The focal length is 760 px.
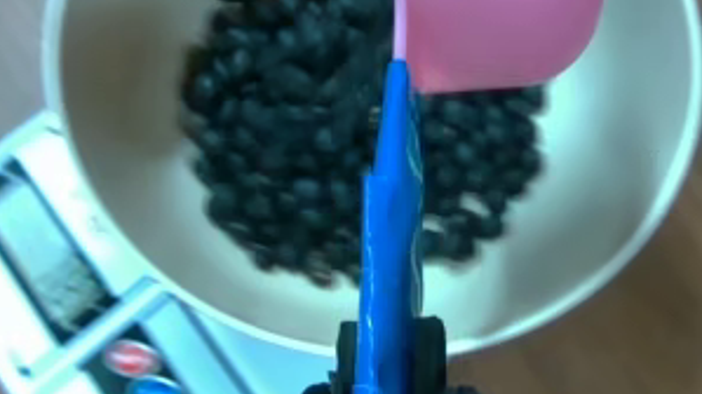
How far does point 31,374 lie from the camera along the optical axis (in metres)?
0.257

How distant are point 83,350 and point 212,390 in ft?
0.148

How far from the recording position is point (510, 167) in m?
0.245

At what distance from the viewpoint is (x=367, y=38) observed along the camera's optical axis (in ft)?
0.818

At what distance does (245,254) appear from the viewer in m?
0.232

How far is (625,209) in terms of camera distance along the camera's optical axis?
19.4cm

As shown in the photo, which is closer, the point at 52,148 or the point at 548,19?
the point at 548,19

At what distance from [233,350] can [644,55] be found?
15.6 centimetres

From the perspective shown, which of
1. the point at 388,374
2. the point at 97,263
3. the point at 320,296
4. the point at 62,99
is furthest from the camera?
the point at 97,263

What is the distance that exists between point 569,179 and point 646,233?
6.0cm

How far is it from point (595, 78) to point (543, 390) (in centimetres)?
11.1

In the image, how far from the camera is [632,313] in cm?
27.5

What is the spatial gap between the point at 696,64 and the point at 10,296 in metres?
0.225

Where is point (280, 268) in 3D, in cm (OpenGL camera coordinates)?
(-2.1, -2.1, -23.6)

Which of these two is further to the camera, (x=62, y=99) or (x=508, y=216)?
(x=508, y=216)

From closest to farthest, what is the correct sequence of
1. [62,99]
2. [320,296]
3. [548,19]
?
[548,19], [62,99], [320,296]

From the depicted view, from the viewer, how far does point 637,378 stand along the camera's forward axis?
0.270 meters

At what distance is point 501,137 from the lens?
0.244 meters

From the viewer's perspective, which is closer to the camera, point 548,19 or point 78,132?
point 548,19

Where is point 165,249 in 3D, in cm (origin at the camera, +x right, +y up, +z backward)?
(-4.7, -1.3, -20.0)

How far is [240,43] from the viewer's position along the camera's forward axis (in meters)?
0.251

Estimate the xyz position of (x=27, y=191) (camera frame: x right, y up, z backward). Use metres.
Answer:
(-0.111, 0.002, -0.269)

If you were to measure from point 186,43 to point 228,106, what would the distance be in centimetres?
2.5
